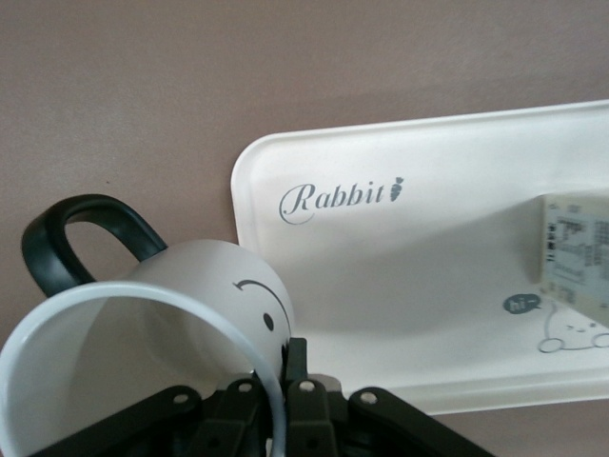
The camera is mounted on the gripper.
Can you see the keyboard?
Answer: nope
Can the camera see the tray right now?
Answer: yep
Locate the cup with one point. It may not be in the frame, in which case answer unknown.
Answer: (210, 296)
